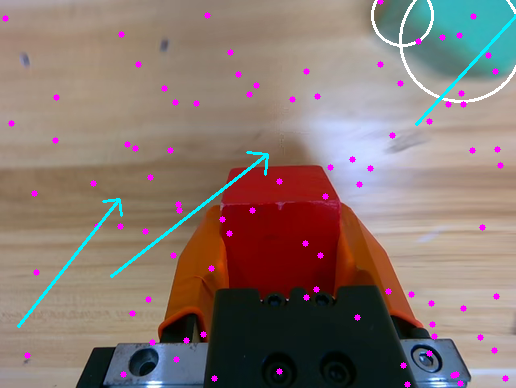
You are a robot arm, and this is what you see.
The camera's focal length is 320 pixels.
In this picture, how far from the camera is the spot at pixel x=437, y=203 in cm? 16.3
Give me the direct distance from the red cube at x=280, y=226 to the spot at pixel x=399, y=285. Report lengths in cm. 4.0
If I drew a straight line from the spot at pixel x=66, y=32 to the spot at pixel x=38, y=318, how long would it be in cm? 17.1
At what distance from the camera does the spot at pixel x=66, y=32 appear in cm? 14.3
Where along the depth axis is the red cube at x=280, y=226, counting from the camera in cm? 10.9
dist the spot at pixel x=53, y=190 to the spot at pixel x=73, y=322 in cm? 8.9
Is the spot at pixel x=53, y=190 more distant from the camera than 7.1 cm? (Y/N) Y
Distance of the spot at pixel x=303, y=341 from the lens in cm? 6.4
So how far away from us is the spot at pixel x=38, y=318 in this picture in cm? 20.1
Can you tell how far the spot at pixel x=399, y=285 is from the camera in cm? 9.3
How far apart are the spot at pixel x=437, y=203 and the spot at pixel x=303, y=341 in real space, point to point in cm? 13.2
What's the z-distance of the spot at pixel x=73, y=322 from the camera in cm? 20.1
